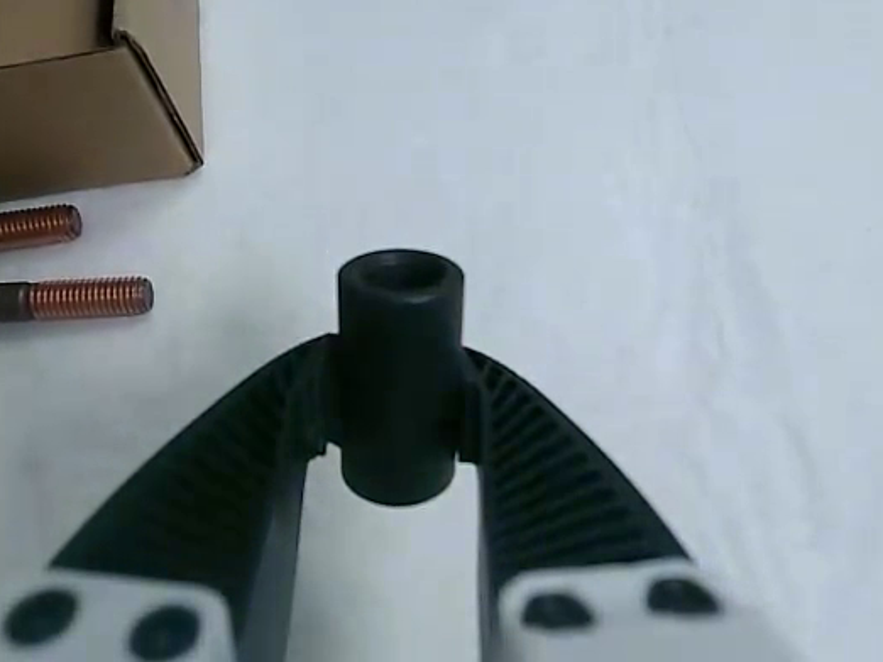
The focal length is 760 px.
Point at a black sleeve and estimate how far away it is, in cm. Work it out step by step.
Location: (398, 332)
Endpoints: (404, 249), (404, 505)
Size in the image = 505 - 249 = 256 px
Real size ~ 4.1 cm
Distance from the camera = focal length * real size / size in the image = 760 * 4.1 / 256 = 12.2 cm
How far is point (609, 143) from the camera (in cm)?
19.7
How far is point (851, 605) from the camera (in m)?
0.152
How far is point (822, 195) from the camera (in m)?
0.187
